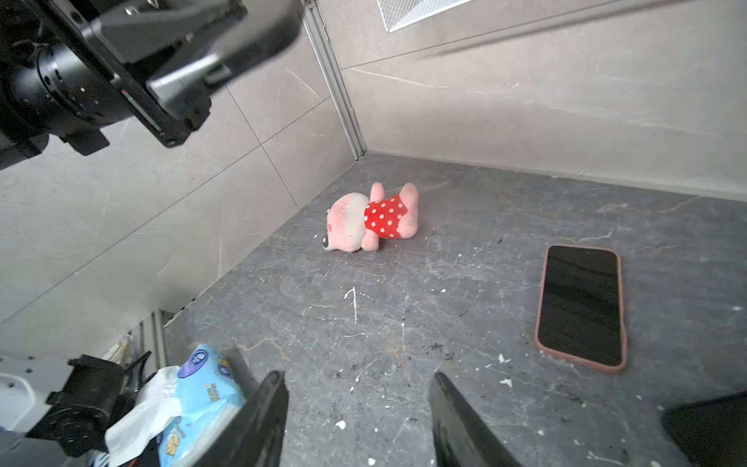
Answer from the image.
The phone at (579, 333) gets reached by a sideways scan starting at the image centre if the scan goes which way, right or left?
right

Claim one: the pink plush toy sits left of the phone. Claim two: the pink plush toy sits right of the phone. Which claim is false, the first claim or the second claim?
the second claim

